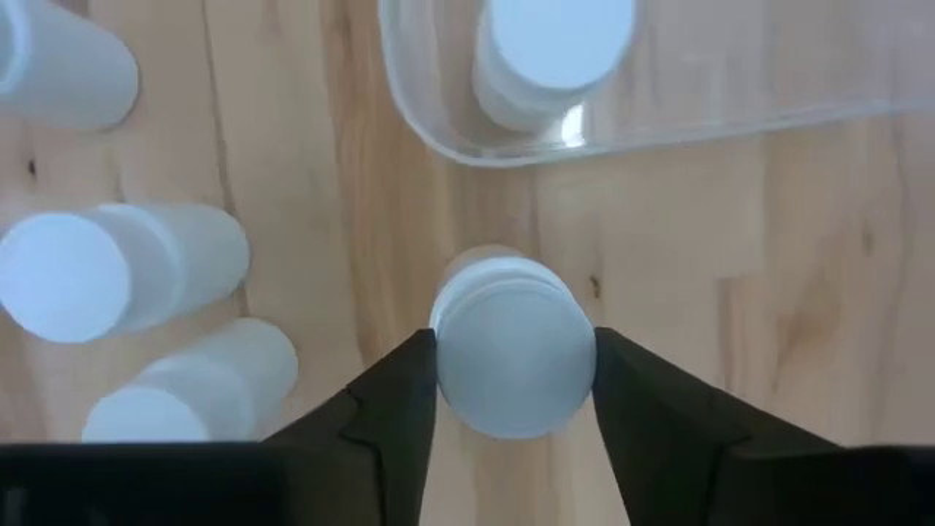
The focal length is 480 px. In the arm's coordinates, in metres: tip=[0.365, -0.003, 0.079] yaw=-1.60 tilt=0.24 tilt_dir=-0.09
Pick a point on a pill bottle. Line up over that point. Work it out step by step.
Pill bottle: pixel (510, 344)
Going straight down, the gripper lands at: (513, 349)
Gap right in the image ≈ -0.001 m
Gap up in the image ≈ 0.003 m
Image right, in the arm's axes = (cos(yaw), sin(yaw)) = (cos(-1.60), sin(-1.60)) = (-0.029, -1.000)
Image up, in the arm's axes = (-sin(yaw), cos(yaw)) = (1.000, -0.029)
Move = gap right * image right + gap up * image up = -0.001 * (-0.029, -1.000) + 0.003 * (1.000, -0.029) = (0.003, 0.001) m
New position = tip + move = (0.365, -0.003) + (0.003, 0.001) = (0.368, -0.002) m
Length of the move = sqrt(0.003^2 + 0.001^2) = 0.003 m
Lined up to begin with (within 0.02 m)? 0.003 < 0.02, so yes
